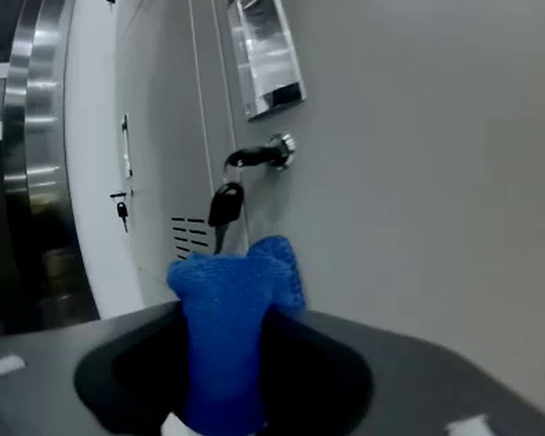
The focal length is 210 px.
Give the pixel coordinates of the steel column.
<42, 127>

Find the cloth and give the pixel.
<225, 327>

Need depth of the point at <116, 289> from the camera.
318 mm

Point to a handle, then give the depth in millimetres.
<266, 44>, 103 mm

